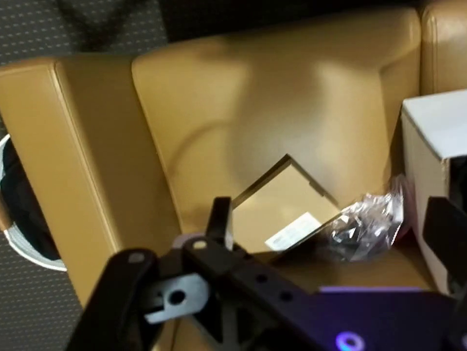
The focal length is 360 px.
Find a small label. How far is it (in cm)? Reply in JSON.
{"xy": [304, 224], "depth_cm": 79.9}
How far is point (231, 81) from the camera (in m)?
0.715
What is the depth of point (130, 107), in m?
0.695
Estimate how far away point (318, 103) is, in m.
0.721
